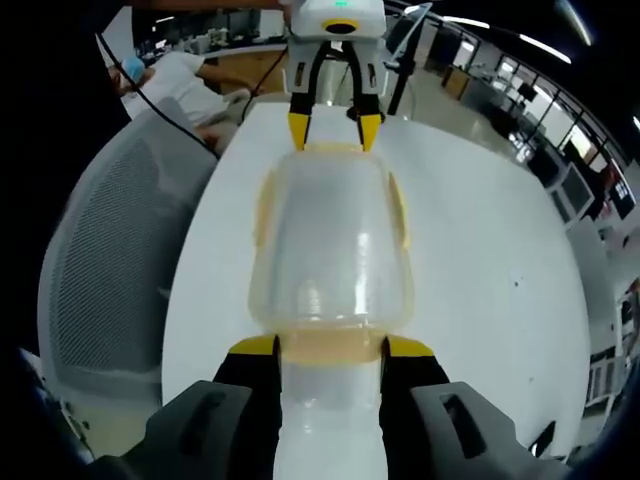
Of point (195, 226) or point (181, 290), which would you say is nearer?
point (181, 290)

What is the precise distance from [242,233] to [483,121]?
15.971 feet

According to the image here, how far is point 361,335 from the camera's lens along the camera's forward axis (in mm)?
115

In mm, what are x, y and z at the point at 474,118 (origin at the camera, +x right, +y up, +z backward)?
(2813, 2424, -2843)

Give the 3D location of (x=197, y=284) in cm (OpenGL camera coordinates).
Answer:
(-16.9, -5.2, -23.1)

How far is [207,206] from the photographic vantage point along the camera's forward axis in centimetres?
28.9

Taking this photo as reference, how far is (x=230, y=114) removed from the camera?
71.9cm

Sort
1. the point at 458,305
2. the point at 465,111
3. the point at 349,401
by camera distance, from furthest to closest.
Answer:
the point at 465,111, the point at 458,305, the point at 349,401

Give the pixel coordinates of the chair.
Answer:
(110, 260)

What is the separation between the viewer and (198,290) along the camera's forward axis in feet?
0.748

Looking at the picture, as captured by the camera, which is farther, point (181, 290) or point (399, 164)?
point (399, 164)

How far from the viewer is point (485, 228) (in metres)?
0.342

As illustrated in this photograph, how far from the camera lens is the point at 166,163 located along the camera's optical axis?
240 millimetres

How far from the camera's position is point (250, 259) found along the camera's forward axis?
0.258 metres

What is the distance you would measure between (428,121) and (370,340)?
298.2 cm

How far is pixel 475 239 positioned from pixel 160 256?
0.540 m

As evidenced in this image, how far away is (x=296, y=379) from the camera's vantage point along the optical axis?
19.6 cm

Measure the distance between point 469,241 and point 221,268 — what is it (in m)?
0.395
